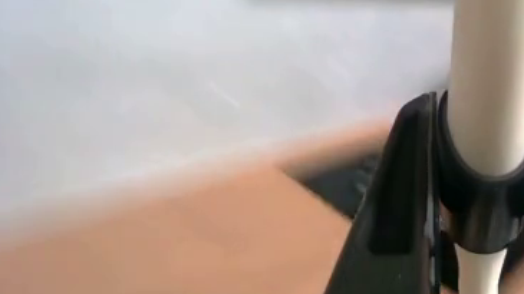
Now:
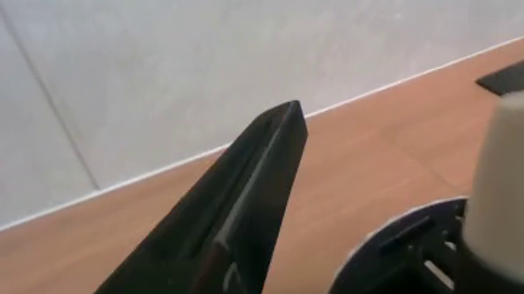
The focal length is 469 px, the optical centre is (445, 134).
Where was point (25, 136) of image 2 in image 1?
out of view
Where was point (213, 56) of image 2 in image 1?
[70, 175]
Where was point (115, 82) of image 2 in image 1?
out of view
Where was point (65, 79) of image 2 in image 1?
out of view
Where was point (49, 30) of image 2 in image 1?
out of view
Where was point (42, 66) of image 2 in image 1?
out of view
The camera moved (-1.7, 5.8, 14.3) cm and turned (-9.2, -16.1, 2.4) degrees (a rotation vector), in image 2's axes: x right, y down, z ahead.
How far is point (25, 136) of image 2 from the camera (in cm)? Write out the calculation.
Same point in image 1: out of view, so can't triangulate
Estimated depth ≈ 47.4 cm
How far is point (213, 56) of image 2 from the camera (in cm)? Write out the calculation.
Same point in image 1: (70, 175)
Lens distortion: too large to triangulate
Estimated depth ≈ 56.5 cm
